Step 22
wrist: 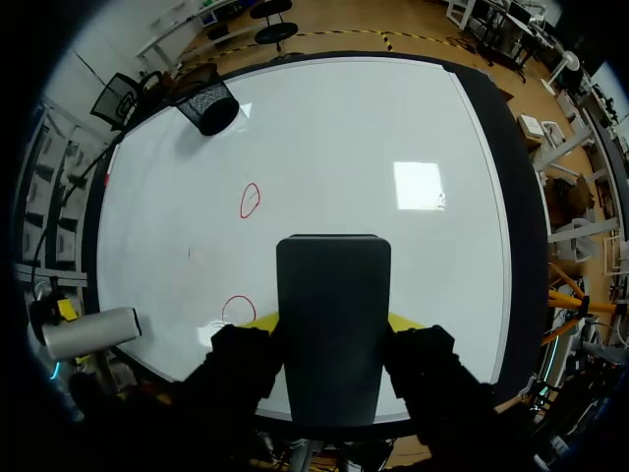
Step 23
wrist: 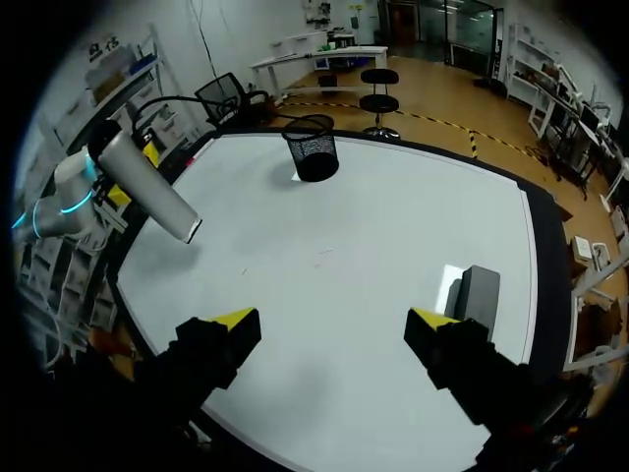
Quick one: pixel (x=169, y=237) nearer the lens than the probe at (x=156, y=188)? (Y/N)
N.
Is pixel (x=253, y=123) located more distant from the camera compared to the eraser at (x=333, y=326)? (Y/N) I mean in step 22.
Y.
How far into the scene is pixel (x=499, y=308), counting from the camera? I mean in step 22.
Approximately 0.198 m.
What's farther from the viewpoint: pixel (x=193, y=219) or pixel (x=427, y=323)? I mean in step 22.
Looks like pixel (x=193, y=219).
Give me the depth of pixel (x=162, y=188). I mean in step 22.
I'd estimate 0.272 m.
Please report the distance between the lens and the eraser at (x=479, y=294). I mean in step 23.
0.184 m.
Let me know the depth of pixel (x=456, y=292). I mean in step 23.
Around 0.227 m.
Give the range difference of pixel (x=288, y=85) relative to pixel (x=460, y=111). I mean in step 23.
It's 1.120 m farther away.
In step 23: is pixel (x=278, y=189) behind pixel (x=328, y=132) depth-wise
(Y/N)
Y.
